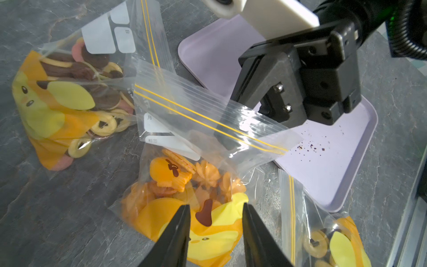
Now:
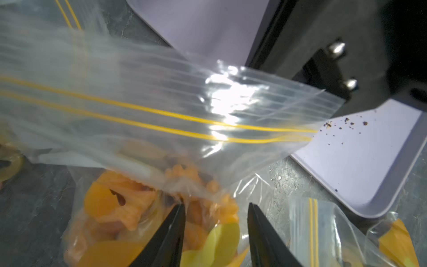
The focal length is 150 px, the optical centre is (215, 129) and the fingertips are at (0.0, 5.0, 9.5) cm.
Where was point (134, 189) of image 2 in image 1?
[183, 165]
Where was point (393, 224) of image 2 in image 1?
[345, 218]
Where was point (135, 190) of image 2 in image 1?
[184, 166]
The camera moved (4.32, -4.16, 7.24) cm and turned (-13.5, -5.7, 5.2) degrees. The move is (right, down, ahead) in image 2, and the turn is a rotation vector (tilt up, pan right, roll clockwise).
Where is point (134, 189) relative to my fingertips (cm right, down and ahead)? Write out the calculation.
In image 1: (183, 165)
Lens distortion: small
With the camera's turn undone = (183, 165) rotated by (13.5, 5.7, -5.2) degrees = (201, 131)
Shift in x = 201 − 134 = 67 px
Pixels from centre = 201 − 215 = -14 px
Depth = (focal length × move right − pixels from centre × move ahead) ÷ shift = (150 × 4.32 − (-14) × 7.24) ÷ 67 = (648 − (-101.36)) ÷ 67 = 749.36 ÷ 67 = 11.2 cm
Right of the camera ≈ -6.1 cm
Down from the camera ≈ 4.2 cm
Offset = (right, down, depth) − fingertips = (-6.1, 4.2, 11.2) − (0.0, 5.0, 9.5) = (-6.1, -0.8, 1.7) cm
Between the fingers? no
